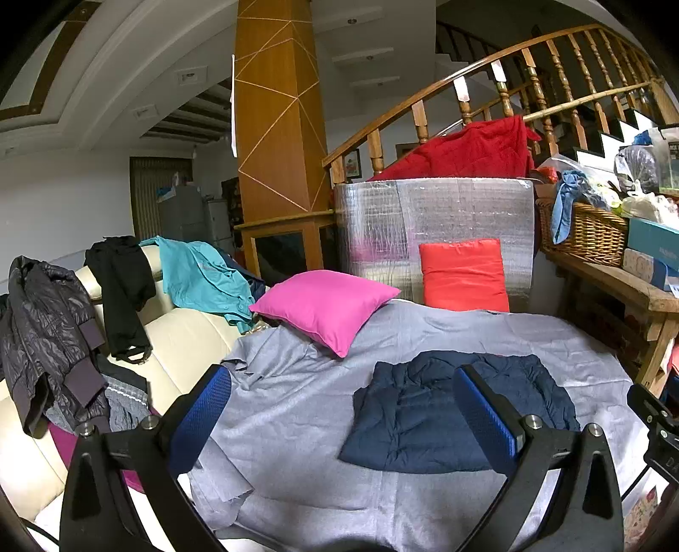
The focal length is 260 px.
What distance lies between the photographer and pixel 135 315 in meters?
0.559

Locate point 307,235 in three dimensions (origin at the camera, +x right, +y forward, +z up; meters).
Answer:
(-0.146, 1.171, 0.257)

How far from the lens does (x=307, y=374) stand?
0.725m

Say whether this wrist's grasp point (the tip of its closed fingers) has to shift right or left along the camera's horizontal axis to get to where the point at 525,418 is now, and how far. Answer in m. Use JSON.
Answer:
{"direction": "right", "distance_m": 0.062}

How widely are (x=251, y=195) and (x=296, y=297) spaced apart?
0.667m

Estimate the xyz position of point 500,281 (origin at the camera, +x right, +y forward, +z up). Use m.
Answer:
(0.726, 1.011, 0.044)

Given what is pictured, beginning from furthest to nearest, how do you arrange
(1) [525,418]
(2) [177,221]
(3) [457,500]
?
1. (2) [177,221]
2. (3) [457,500]
3. (1) [525,418]

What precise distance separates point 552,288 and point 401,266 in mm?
862

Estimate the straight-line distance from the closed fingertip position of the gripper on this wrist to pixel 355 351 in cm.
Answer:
73.1

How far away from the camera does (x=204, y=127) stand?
11.269 feet

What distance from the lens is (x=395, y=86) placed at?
3.201 m

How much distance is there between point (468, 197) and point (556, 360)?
2.744 ft

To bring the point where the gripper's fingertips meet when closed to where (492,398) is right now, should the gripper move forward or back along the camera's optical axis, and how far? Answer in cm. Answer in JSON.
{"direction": "back", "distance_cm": 5.4}

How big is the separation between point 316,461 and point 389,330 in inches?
21.05

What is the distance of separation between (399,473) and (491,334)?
1.981 ft

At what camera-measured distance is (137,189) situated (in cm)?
320.6

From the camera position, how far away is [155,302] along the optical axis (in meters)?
0.707

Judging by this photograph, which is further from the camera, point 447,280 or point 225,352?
point 447,280

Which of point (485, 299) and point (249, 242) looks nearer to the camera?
point (485, 299)

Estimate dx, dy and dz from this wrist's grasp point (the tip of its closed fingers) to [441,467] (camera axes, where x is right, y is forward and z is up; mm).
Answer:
(174, 212, -264)

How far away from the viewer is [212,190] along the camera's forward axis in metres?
4.636

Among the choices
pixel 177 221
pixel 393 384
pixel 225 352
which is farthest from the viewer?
pixel 177 221

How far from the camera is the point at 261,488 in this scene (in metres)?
0.370

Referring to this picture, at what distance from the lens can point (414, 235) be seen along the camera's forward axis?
4.024 feet

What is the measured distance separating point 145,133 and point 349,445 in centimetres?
482.0

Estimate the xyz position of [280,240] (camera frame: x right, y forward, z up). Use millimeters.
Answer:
(-289, 1245, 251)

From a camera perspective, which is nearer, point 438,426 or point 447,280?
point 438,426
